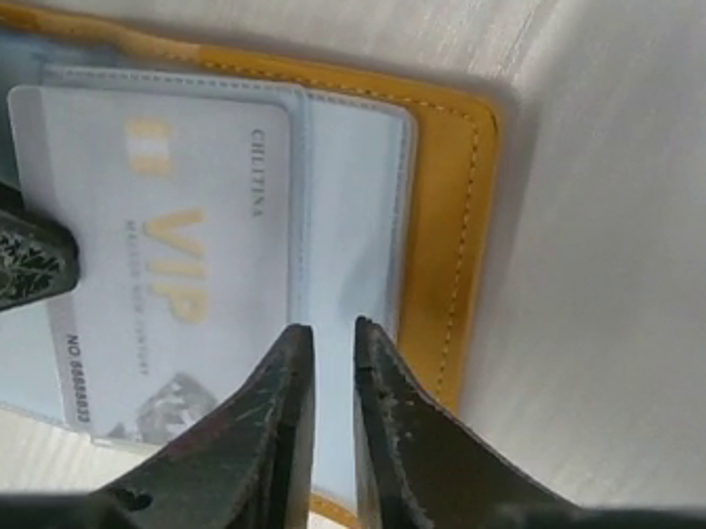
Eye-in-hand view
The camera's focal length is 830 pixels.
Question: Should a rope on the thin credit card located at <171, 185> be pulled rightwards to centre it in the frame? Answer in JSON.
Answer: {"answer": "yes"}

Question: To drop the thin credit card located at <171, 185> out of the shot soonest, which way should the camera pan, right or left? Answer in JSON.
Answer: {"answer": "right"}

